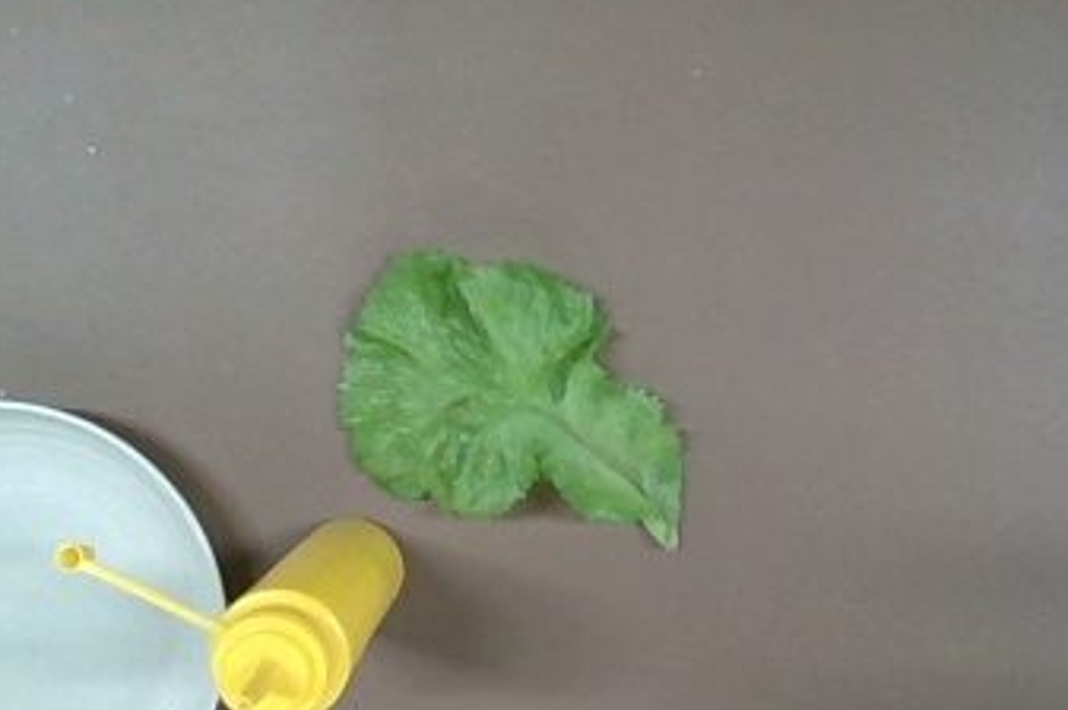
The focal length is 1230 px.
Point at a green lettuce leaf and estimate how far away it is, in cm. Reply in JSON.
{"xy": [480, 394], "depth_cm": 54.1}
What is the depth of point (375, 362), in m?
0.542
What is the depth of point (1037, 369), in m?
0.541
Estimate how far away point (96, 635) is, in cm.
55.4
